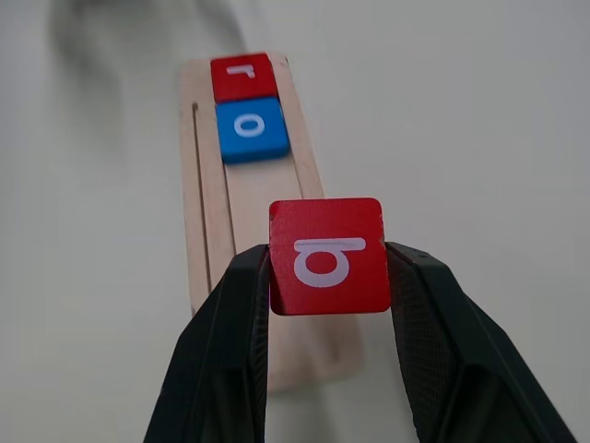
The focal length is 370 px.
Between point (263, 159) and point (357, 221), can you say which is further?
point (263, 159)

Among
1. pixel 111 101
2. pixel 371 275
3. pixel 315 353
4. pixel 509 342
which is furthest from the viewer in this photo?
pixel 111 101

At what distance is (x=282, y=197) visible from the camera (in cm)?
17.4

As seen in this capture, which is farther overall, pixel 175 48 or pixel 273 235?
pixel 175 48

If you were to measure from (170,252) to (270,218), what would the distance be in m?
0.08

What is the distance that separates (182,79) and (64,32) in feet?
0.29

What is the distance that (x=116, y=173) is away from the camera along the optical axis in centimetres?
18.2

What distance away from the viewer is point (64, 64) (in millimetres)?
210

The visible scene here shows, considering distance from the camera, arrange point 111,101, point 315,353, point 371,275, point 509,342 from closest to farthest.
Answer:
point 509,342
point 371,275
point 315,353
point 111,101

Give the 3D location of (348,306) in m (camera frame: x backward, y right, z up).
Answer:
(-0.092, 0.015, -0.022)

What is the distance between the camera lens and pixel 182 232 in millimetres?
170

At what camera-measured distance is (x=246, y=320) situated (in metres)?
0.07

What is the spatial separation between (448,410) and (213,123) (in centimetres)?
16.7

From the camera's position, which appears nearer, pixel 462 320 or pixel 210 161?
pixel 462 320

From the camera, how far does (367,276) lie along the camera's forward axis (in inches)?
3.72

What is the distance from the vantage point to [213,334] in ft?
0.21

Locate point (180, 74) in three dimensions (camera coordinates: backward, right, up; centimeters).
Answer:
(-20.3, -6.1, 8.2)

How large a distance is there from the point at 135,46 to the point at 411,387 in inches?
9.03

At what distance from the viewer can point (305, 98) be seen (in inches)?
7.73

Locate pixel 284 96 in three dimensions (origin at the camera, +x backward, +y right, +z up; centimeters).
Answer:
(-19.6, -0.3, 6.7)

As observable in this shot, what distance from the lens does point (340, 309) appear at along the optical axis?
3.62 inches

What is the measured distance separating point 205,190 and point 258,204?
27 millimetres

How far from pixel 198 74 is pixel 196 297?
0.12 m
